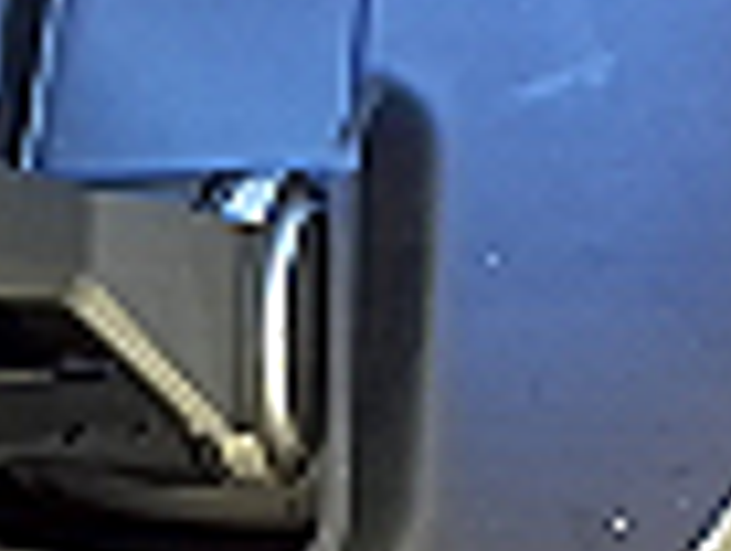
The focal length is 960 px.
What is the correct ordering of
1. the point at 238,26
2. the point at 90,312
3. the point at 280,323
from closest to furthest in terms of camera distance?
1. the point at 90,312
2. the point at 280,323
3. the point at 238,26

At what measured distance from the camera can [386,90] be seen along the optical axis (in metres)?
0.43

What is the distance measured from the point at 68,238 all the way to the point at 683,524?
0.26 m

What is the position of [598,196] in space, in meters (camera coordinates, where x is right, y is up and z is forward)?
(0.094, 0.032, 0.406)

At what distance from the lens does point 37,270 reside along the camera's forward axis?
25.9 centimetres

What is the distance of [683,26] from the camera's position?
0.41 m

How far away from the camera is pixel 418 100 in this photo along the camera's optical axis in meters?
0.43

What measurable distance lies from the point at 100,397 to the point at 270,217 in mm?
110

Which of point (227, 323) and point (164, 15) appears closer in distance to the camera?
point (227, 323)

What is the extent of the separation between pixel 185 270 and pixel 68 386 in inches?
2.30

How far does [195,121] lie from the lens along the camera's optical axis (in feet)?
1.55

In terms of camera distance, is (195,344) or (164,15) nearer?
(195,344)

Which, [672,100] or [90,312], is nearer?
[90,312]

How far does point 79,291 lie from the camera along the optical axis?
28.0 centimetres

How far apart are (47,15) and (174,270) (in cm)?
26.8

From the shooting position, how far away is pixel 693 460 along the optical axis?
379 mm

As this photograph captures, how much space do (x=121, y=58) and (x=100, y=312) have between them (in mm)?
248

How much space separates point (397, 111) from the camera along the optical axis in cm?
42.9

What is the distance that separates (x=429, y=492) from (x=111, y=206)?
0.605 feet

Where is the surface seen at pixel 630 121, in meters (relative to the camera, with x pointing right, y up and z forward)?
(0.107, 0.062, 0.410)

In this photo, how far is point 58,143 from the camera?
496 mm

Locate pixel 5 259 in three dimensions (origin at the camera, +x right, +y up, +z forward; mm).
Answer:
(-95, 4, 245)

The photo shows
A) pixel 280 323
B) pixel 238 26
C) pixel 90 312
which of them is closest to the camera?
pixel 90 312
